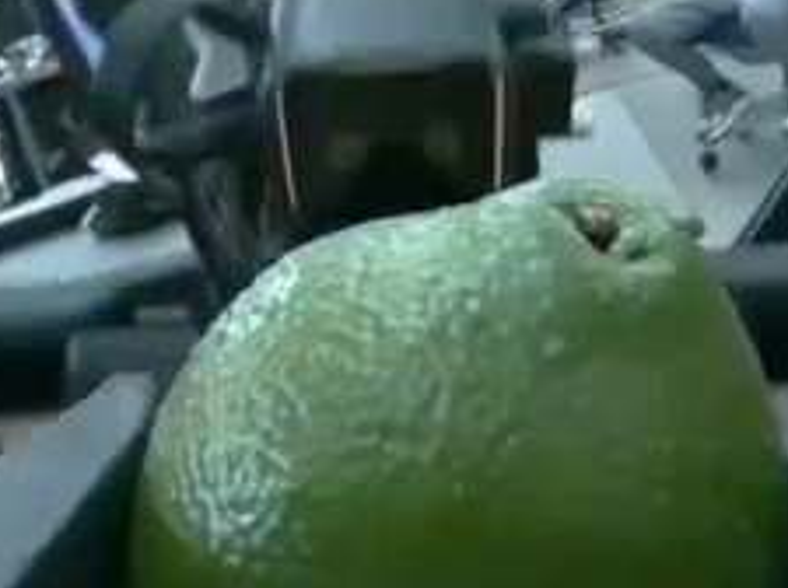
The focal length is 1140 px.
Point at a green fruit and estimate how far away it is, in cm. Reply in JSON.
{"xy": [464, 509], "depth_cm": 7.6}
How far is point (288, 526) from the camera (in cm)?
7.8
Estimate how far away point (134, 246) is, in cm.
107.3
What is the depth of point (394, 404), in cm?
7.9
